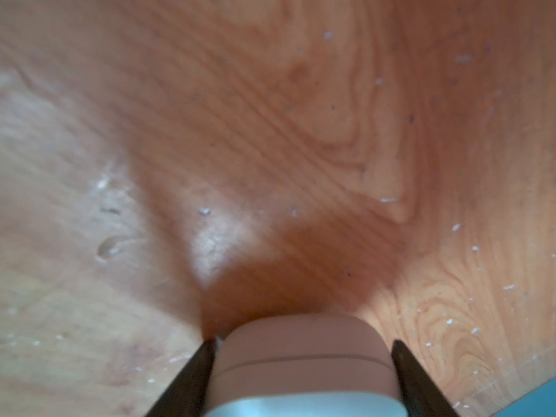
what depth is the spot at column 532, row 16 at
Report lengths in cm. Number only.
5.6
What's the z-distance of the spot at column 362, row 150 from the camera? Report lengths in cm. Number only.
6.7
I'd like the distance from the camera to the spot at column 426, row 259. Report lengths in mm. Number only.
97
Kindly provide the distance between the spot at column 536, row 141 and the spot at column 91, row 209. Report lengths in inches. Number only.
4.9
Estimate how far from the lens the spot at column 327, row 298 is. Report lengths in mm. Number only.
98
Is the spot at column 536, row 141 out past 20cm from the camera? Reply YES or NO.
NO
